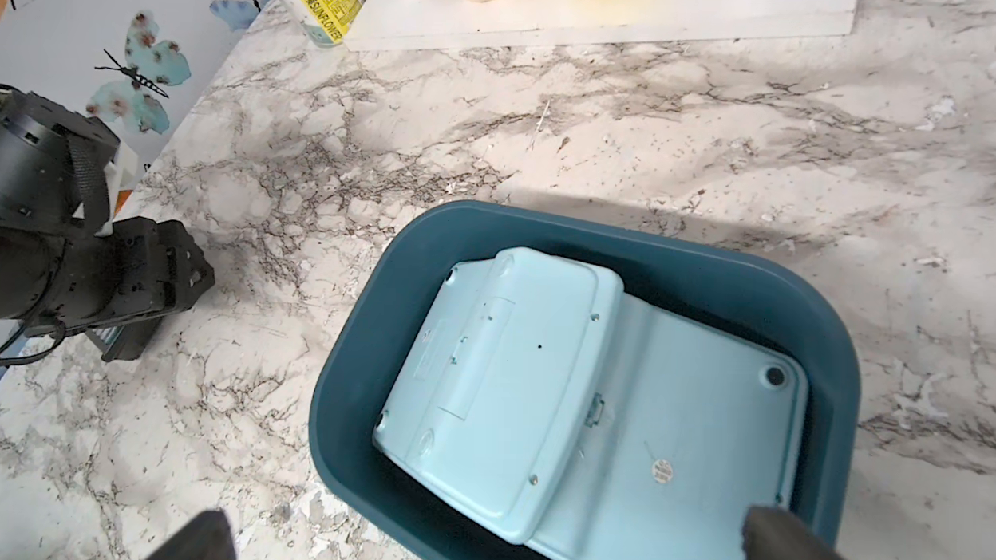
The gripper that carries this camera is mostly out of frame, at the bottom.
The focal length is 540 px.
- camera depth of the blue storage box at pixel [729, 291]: 25.6 centimeters
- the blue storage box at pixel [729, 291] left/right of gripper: right
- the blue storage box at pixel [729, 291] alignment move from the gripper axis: right 11.9 centimeters, down 4.7 centimeters
